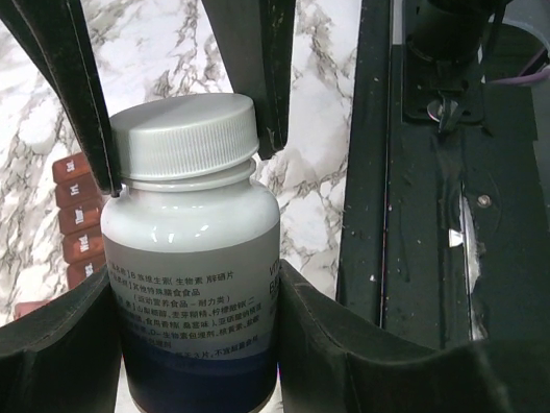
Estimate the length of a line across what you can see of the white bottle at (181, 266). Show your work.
True size ≈ 4.5 cm
Edges: (111, 278), (279, 250)
Size in the image = √((279 − 111)² + (278 − 250)²) = 170 px
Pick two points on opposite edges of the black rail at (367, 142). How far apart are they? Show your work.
True size ≈ 3.5 cm
Edges: (349, 142), (387, 144)
Size in the image = √((387 − 349)² + (144 − 142)²) = 38 px
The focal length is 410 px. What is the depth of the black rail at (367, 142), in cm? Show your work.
Depth = focal length × true size / size in the image = 410 × 3.5 / 38 = 37.8 cm
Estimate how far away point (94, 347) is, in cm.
10.4
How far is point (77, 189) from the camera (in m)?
0.374
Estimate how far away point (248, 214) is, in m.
0.099
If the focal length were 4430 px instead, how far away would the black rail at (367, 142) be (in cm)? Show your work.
Depth = focal length × true size / size in the image = 4430 × 3.5 / 38 = 408.0 cm
